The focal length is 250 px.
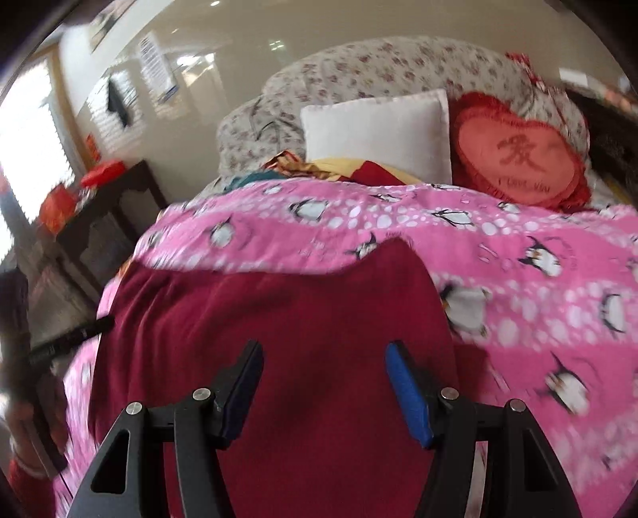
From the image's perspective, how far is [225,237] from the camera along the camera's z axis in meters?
0.295

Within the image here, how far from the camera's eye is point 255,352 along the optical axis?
10.4 centimetres

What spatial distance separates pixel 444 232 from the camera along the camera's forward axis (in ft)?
0.765

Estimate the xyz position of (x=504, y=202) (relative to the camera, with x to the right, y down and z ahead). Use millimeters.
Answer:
(277, -122, 282)

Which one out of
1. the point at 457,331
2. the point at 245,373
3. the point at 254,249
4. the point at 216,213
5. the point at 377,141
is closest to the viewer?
the point at 245,373

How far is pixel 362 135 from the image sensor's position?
510 millimetres

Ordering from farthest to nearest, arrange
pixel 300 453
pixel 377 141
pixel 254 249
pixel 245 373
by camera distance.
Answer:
pixel 377 141 > pixel 254 249 > pixel 300 453 > pixel 245 373

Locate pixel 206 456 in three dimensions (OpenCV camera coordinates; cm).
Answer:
(-3.0, 4.5, 4.7)

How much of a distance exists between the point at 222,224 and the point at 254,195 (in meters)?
0.107

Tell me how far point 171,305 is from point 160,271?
5.3 cm

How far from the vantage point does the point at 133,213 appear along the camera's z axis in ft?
5.436

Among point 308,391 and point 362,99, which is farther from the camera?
point 362,99

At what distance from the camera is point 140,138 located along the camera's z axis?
112.1 cm

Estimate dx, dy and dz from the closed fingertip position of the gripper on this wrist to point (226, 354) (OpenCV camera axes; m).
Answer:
(-0.070, 0.016, 0.038)

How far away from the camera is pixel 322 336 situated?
0.158 m

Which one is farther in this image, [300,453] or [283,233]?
[283,233]

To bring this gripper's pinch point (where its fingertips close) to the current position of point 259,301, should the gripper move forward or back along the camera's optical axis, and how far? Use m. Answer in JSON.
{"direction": "forward", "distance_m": 0.055}

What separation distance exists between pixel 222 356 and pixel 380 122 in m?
0.590

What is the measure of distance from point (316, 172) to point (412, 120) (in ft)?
0.896

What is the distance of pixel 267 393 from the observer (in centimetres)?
13.9

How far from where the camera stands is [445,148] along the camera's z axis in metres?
0.483

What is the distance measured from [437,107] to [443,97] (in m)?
0.044

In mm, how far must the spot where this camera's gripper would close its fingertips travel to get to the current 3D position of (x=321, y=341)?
27

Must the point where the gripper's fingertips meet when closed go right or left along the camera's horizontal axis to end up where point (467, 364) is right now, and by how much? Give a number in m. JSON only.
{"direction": "right", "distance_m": 0.102}

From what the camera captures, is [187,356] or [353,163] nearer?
[187,356]

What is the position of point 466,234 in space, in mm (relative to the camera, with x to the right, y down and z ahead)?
(154, -51, 226)

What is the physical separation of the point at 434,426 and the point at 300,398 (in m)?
0.093
